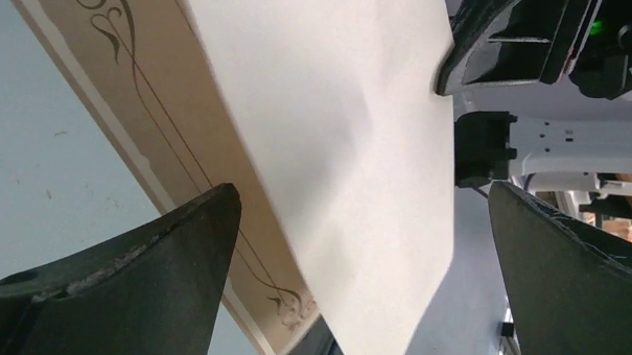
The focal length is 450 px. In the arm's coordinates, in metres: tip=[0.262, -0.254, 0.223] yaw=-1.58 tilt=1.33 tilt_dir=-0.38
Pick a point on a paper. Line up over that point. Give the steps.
Paper: at (361, 195)
Where the gripper would land: (341, 195)
Gap right in the picture ≈ 0.011 m
Gap up in the picture ≈ 0.001 m
Picture right, in the arm's axes = (cos(yaw), sin(yaw)) = (cos(-1.58), sin(-1.58)) = (-0.009, -1.000)
Picture up, in the arm's axes = (-sin(yaw), cos(yaw)) = (1.000, -0.009)
Move = gap right · picture right + gap up · picture up = 0.011 · (-0.009, -1.000) + 0.001 · (1.000, -0.009) = (0.001, -0.011) m
Target = tip + move = (0.262, -0.254) + (0.001, -0.011) = (0.263, -0.265) m
Length of the move = √(0.001² + (-0.011)²) = 0.011 m
Lined up to begin with (within 0.02 m)? 0.011 < 0.02, so yes
